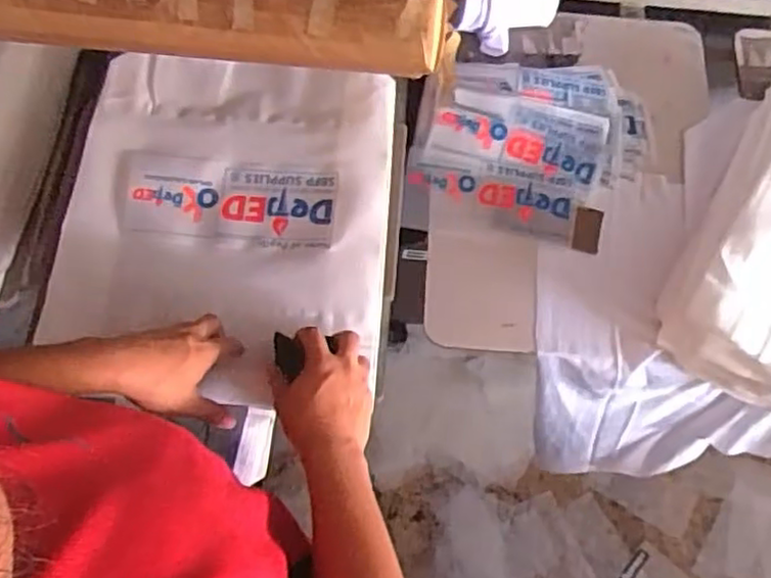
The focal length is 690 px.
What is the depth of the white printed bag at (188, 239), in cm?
76.5
